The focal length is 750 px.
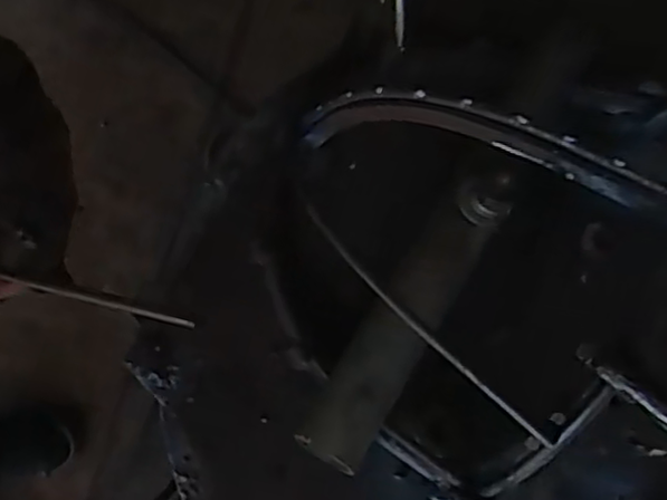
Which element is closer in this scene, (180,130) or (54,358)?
(54,358)

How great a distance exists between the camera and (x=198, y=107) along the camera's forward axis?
1.379 m

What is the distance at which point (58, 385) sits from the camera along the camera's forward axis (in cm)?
114.1

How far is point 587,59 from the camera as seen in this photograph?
46.7cm

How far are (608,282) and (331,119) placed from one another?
19.0cm

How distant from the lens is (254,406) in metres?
0.380

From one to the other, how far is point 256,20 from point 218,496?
1.321 metres

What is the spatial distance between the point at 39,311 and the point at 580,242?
36.74 inches

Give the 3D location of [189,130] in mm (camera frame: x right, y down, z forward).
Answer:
(-266, -221, 1370)

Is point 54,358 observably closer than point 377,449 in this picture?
No

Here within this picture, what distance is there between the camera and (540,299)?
42.6cm

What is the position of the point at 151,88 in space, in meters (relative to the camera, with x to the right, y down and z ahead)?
(-0.344, -0.304, 1.397)

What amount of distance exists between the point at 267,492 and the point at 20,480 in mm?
874

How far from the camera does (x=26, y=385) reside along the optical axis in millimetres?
1131

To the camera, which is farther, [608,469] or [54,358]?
[54,358]

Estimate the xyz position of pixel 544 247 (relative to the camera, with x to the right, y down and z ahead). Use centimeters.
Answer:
(11.8, -0.1, 43.8)

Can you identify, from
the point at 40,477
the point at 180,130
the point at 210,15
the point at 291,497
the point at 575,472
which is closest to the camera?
the point at 291,497

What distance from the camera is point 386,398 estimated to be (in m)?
0.355

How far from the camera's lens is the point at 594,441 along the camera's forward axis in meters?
0.421

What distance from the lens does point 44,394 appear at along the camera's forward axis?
3.720 feet

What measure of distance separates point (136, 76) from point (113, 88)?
51mm

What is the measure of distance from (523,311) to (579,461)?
0.277ft

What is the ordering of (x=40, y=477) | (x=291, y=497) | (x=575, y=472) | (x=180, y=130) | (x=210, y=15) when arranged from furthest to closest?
1. (x=210, y=15)
2. (x=180, y=130)
3. (x=40, y=477)
4. (x=575, y=472)
5. (x=291, y=497)
